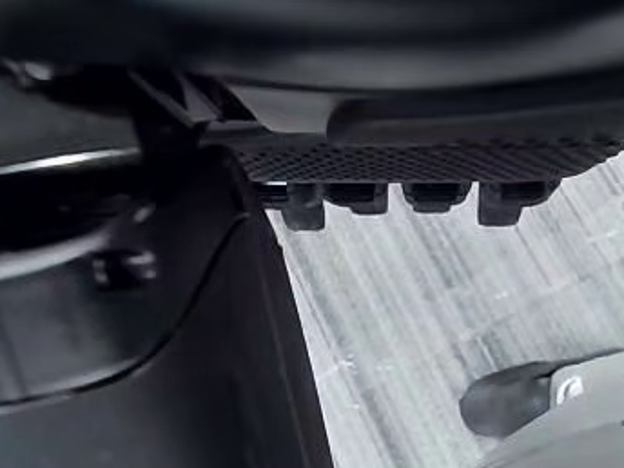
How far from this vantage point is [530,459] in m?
0.122

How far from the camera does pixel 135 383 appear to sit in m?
0.043

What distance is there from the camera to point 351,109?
59mm

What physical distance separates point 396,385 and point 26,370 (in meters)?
0.545

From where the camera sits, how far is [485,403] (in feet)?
1.609

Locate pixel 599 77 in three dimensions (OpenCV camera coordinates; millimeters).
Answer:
(27, -15, 53)

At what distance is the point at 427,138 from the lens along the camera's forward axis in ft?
0.211

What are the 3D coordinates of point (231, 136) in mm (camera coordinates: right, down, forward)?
(-9, -11, 66)

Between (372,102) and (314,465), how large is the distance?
0.040 metres

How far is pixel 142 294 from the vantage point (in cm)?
4.3

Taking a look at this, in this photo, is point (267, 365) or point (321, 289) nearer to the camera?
point (267, 365)

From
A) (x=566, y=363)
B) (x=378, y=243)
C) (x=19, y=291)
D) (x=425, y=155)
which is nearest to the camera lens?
(x=19, y=291)

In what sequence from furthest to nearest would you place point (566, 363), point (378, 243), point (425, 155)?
point (378, 243)
point (566, 363)
point (425, 155)

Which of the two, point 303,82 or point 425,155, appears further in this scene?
point 425,155

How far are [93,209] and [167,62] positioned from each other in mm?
15

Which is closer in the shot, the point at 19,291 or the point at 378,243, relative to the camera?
the point at 19,291

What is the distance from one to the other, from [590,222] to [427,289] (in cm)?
17.4

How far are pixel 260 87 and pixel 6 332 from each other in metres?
0.031

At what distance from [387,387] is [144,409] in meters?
0.542

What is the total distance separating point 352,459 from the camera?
1.806ft

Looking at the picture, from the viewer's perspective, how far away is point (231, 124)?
62 millimetres

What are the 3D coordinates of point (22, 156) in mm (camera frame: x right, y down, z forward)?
(-24, -6, 49)

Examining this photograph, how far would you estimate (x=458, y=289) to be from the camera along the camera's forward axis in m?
0.557
